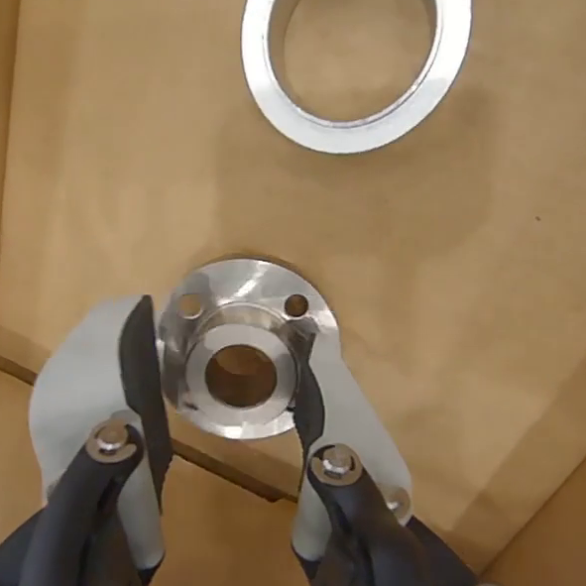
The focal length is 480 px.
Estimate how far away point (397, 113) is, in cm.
10.4
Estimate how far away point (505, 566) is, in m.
0.146
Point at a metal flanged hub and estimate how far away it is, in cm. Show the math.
Location: (228, 369)
Edge pixels: (200, 426), (277, 264)
Apparent span = √((277 - 200)² + (426 - 264)²) = 179 px
Real span ≈ 4.9 cm
Distance = focal length · real span / apparent span = 480 · 4.9 / 179 = 13.1 cm
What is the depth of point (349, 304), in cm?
13.4
